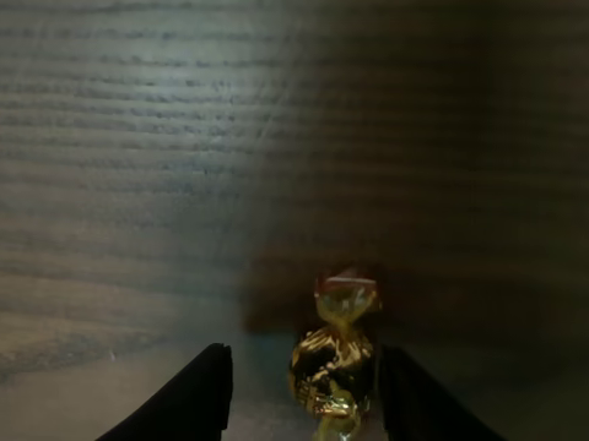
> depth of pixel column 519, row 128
It's about 3.3 inches away.
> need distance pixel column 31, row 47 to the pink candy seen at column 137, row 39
The camera can't see the pink candy from here.
